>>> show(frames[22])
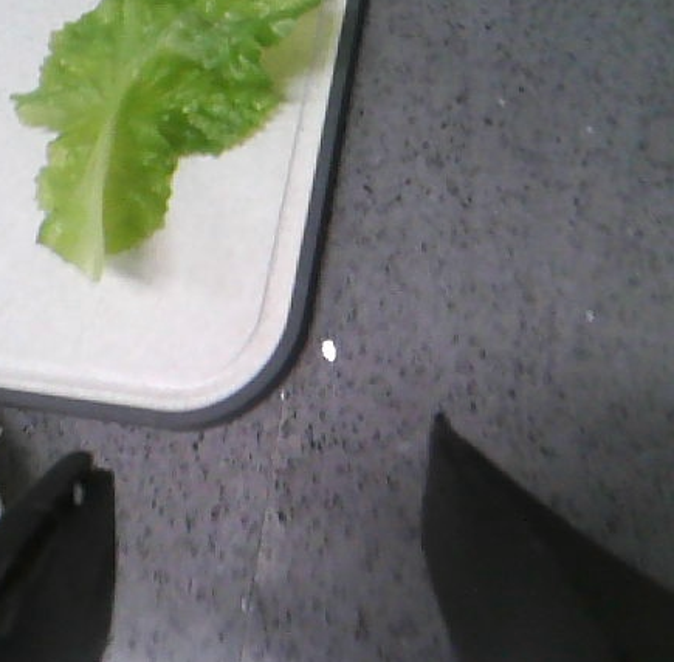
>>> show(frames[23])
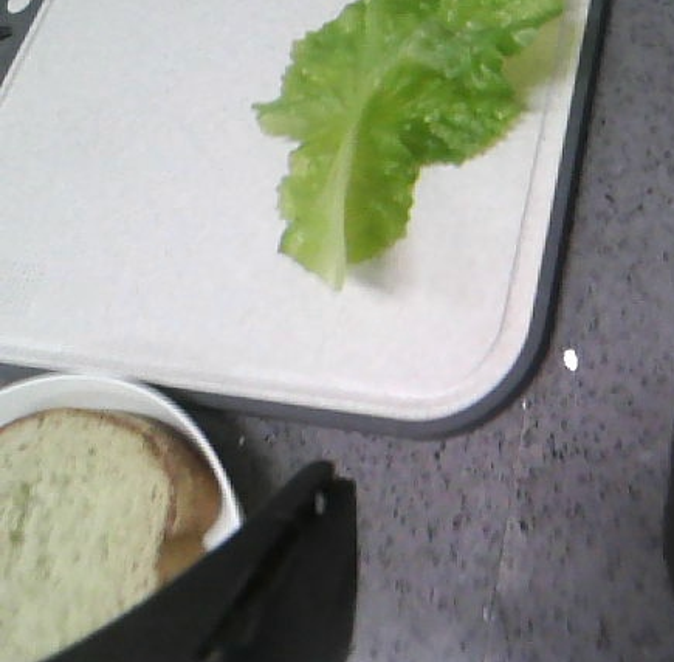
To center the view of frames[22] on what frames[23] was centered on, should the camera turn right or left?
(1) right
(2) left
(2)
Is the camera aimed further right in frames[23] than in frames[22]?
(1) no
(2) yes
(1)
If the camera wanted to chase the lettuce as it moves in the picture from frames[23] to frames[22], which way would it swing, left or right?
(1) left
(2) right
(1)
